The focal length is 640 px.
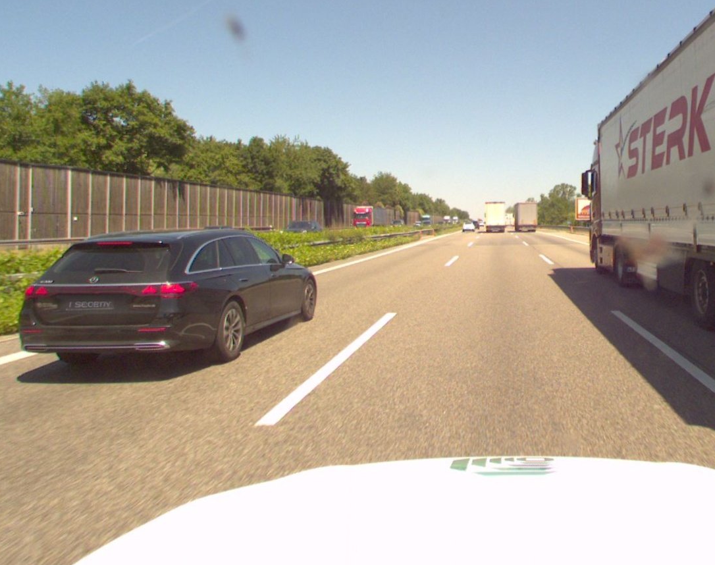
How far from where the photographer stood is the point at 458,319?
32.7ft

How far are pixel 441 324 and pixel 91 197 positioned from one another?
4329cm

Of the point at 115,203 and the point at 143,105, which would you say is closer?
the point at 115,203

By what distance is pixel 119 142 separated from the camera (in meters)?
60.4

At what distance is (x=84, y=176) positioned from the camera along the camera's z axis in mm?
47250

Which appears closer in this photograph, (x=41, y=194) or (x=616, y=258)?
(x=616, y=258)

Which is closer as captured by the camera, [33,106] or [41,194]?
[41,194]

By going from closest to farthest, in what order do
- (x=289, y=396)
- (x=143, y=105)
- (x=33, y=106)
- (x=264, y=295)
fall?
(x=289, y=396) < (x=264, y=295) < (x=33, y=106) < (x=143, y=105)

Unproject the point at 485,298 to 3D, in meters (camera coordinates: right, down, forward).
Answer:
(2.59, 0.32, 12.40)

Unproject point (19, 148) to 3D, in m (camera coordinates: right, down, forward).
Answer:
(-21.27, -8.90, 46.79)

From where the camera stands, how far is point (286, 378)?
21.9 ft

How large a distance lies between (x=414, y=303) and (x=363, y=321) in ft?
7.22

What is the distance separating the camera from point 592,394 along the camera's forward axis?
541 cm

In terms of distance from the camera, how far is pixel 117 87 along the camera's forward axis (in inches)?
2190

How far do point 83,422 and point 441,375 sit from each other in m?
3.00

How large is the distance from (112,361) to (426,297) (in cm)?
790

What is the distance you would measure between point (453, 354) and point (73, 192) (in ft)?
144

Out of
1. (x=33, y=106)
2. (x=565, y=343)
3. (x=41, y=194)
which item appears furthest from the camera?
(x=33, y=106)

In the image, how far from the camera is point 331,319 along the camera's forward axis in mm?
10579

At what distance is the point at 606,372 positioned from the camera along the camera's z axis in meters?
6.03

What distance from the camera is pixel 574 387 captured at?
5.56 m

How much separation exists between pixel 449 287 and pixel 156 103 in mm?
49248

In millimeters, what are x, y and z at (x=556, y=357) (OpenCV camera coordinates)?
(2227, 830, 6858)
